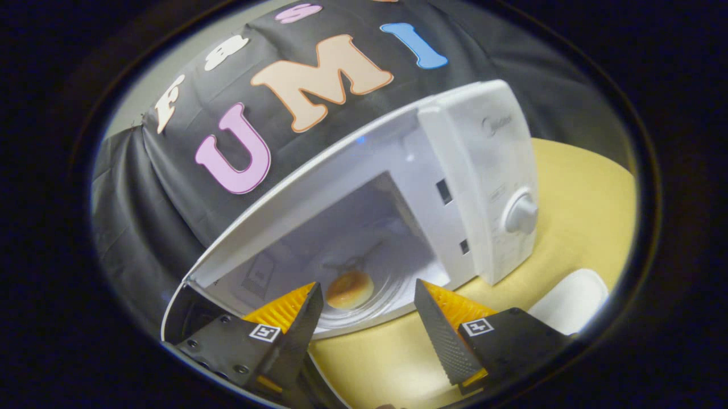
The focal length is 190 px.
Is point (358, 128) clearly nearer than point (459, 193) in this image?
No

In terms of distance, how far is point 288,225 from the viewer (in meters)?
0.132

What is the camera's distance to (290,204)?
0.125m

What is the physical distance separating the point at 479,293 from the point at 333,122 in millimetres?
559

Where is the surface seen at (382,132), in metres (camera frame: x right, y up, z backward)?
(0.012, 0.060, -0.114)

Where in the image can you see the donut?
[349, 288]

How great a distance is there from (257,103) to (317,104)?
0.641 ft

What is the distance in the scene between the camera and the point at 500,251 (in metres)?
0.149

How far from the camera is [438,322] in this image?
0.270ft

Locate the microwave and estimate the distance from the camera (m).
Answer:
(472, 187), 0.117 m

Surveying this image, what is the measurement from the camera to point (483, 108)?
0.088 metres

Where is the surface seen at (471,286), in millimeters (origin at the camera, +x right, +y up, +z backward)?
(156, -126, -210)

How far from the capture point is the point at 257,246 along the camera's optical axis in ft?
0.450

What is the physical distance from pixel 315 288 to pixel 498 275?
220mm

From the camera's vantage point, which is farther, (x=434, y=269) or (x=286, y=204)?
(x=434, y=269)

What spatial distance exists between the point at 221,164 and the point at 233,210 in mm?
188

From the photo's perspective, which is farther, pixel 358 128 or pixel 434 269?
pixel 358 128

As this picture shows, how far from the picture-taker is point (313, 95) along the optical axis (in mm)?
410

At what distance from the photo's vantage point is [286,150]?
477 millimetres
